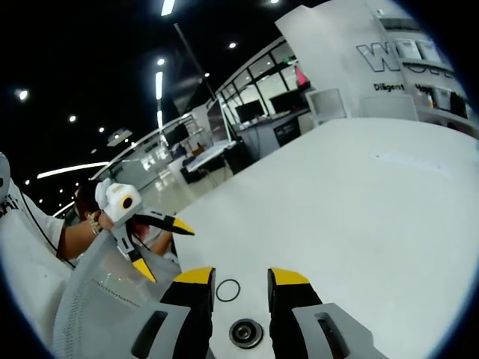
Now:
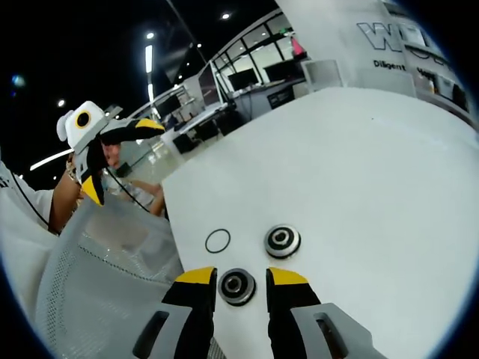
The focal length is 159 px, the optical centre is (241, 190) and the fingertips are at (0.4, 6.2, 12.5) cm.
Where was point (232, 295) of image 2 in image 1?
[242, 340]
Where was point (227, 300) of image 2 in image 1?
[238, 344]
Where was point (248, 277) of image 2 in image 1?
[256, 326]
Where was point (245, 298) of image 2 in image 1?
[254, 343]
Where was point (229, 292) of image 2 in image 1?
[239, 339]
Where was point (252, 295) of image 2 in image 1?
[260, 340]
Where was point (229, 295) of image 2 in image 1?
[239, 341]
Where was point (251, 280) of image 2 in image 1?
[259, 328]
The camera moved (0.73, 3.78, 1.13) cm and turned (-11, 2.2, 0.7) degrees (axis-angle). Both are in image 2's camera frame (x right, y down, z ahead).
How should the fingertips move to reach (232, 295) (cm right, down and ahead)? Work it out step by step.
In image 1: (242, 340)
Lens distortion: too large to triangulate
Estimated depth ≈ 14.0 cm
Right of the camera ≈ -1.0 cm
Down from the camera ≈ 11.0 cm
Offset = (right, down, depth) − fingertips = (-1.0, 11.0, 14.0) − (0.4, 6.2, 12.5) = (-1.4, 4.8, 1.5) cm
Between the fingers? no
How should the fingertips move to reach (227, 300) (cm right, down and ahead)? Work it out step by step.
In image 1: (238, 344)
Lens distortion: too large to triangulate
Estimated depth ≈ 13.8 cm
Right of the camera ≈ -1.4 cm
Down from the camera ≈ 11.6 cm
Offset = (right, down, depth) − fingertips = (-1.4, 11.6, 13.8) − (0.4, 6.2, 12.5) = (-1.8, 5.4, 1.3) cm
Between the fingers? no
